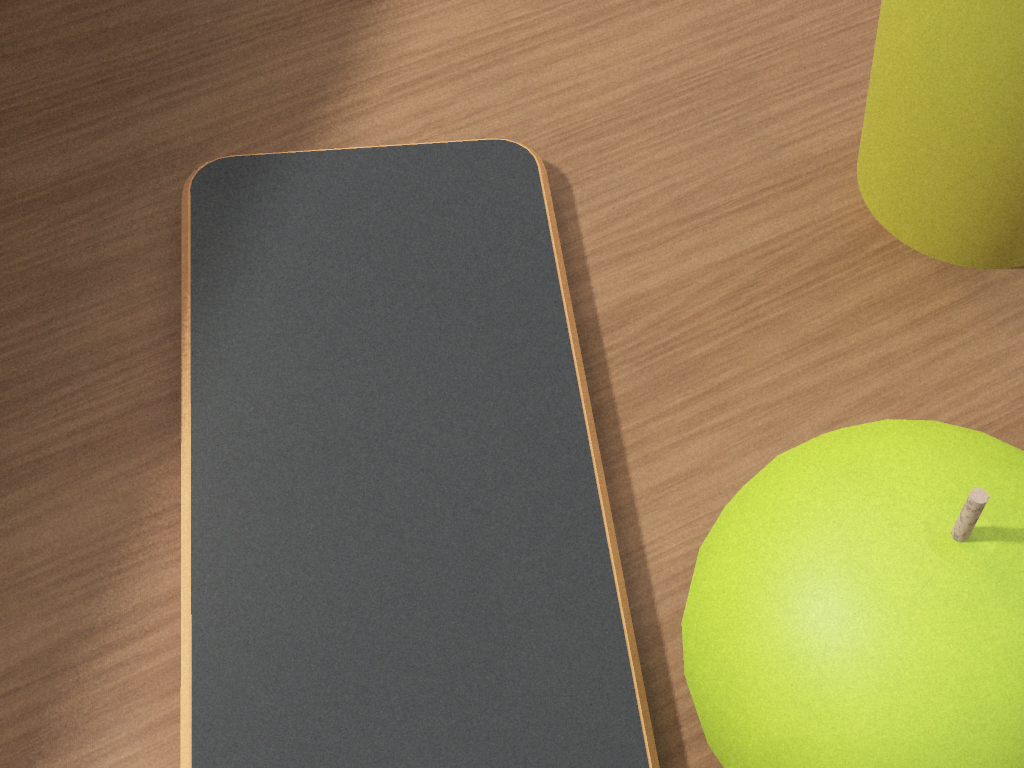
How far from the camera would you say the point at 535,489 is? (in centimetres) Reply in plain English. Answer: About 28.6 cm.
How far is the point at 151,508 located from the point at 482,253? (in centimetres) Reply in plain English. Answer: Roughly 8.4 cm.
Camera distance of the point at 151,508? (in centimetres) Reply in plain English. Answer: Its depth is about 29.1 cm.
